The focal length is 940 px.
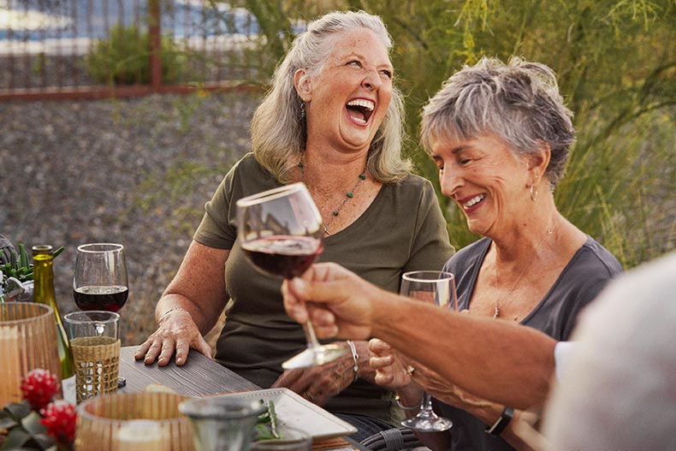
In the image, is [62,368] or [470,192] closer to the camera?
[62,368]

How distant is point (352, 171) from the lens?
309 centimetres

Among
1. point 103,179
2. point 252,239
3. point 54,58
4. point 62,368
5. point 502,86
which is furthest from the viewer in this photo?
point 54,58

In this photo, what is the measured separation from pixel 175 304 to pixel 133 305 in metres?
2.75

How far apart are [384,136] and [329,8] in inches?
60.5

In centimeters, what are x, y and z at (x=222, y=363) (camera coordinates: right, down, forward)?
(-37, 44, 300)

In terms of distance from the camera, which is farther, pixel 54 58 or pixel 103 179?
pixel 54 58

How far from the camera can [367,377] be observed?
2.61 m

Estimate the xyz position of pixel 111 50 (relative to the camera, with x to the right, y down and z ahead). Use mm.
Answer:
(-2145, -1655, 8906)

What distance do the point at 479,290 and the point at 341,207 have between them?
0.66m

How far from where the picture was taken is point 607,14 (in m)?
4.00

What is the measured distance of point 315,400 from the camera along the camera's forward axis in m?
2.51

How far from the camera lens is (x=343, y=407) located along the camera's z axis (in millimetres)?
2746

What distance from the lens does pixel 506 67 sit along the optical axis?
2422 mm

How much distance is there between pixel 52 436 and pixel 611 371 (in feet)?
3.11

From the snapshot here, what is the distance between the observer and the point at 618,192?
14.1ft

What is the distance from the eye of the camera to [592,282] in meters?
2.15

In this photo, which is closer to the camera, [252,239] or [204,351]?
[252,239]

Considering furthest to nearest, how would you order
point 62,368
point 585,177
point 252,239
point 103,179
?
point 103,179 → point 585,177 → point 62,368 → point 252,239

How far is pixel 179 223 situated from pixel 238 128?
265 centimetres

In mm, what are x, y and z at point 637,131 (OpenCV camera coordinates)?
(1443, -453, 4520)

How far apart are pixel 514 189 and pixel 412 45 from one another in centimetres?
232

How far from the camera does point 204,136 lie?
9.14 m
